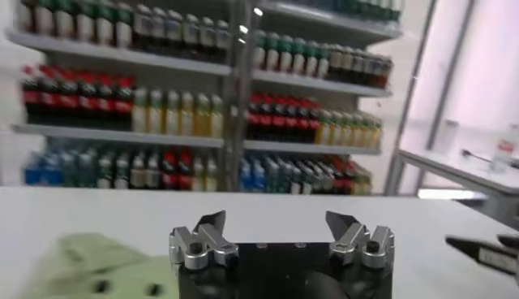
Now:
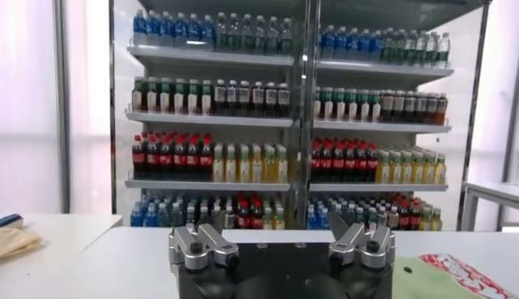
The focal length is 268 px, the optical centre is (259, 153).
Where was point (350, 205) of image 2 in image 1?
[287, 166]
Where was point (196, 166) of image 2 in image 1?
[111, 113]
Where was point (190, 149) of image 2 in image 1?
[104, 91]
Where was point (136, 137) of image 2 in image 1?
[24, 68]
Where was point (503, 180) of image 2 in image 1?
[428, 147]
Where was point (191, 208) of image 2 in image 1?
[107, 162]
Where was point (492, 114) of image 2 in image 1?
[428, 85]
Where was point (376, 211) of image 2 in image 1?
[313, 173]
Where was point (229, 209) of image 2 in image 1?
[153, 165]
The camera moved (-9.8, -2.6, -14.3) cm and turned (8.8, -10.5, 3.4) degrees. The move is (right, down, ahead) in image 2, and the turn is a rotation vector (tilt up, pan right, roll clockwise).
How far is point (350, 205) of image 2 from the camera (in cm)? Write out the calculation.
Same point in image 1: (287, 166)
Lens distortion: small
With the camera's turn undone = (287, 166) rotated by (-8.8, 10.5, -3.4) degrees = (341, 206)
Parallax in x = 341 - 350 = -9 px, too small to triangulate
Estimated depth ≈ 158.9 cm
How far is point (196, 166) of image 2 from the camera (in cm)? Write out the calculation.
Same point in image 1: (111, 113)
Lens distortion: small
With the camera's turn undone = (111, 113) rotated by (-8.8, 10.5, -3.4) degrees = (170, 163)
Parallax in x = 170 - 196 = -26 px
Pixels from centre = 170 - 259 = -89 px
Depth = (focal length * move right - pixels from centre * move ahead) / parallax = (268 * (-9.8) - (-89) * (-14.3)) / (-26) = (-2626.4 - 1272.7) / (-26) = -3899.1 / (-26) = 150.0 cm
